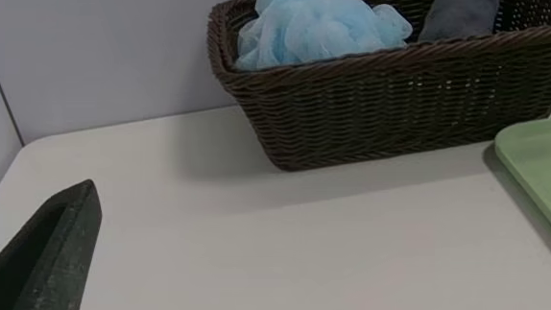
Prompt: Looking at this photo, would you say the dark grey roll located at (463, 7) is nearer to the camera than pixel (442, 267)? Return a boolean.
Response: False

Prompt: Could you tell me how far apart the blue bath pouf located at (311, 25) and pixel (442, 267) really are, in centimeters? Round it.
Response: Around 20 cm

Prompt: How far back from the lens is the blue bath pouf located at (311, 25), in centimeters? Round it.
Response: Around 47 cm

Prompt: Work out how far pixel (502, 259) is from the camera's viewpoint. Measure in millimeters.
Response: Around 377 mm

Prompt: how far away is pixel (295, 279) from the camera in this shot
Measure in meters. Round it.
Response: Around 0.39 m

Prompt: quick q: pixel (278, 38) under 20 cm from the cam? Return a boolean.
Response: False

